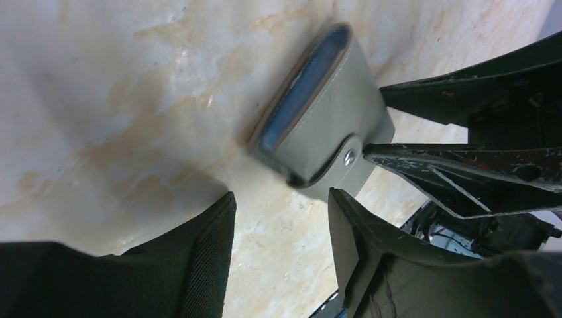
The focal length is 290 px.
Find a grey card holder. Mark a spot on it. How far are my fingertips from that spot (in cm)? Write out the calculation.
Where the fingertips would meet: at (285, 196), depth ≈ 14.9 cm
Grey card holder: at (327, 117), depth ≈ 13.9 cm
Ahead = object depth − fingertip depth = 13.9 − 14.9 = -1.0 cm
Right of the fingertips ≈ 2.0 cm
Down from the fingertips ≈ -3.9 cm
Straight-line distance = √(ahead² + right² + down²) = √((-1.0)² + 2.0² + (-3.9)²) = 4.5 cm
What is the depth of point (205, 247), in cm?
8.9
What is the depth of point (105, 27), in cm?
8.5
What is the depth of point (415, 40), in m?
0.216
